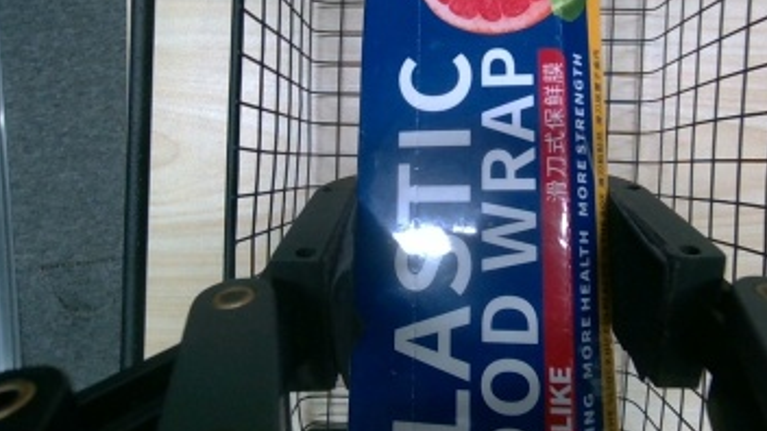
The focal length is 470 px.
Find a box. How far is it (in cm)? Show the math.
Pixel: (476, 181)
Edges: (357, 182), (605, 179)
Size in pixels = sqrt((605 - 357)**2 + (182 - 179)**2) = 248 px
Actual size ~ 4.6 cm
Distance = focal length * actual size / size in pixels = 470 * 4.6 / 248 = 8.7 cm
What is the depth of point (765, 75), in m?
0.20
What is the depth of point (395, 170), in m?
0.09
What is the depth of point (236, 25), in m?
0.13
